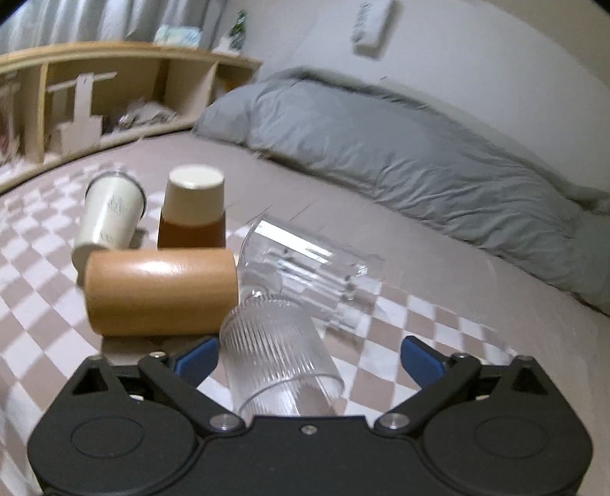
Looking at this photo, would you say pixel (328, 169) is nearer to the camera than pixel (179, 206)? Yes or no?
No
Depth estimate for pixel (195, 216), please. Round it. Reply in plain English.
Pixel (195, 216) sits about 25 centimeters away.
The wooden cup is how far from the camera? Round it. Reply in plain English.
Depth: 19 centimeters.
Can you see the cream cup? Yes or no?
Yes
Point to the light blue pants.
The camera can't see the light blue pants from here.
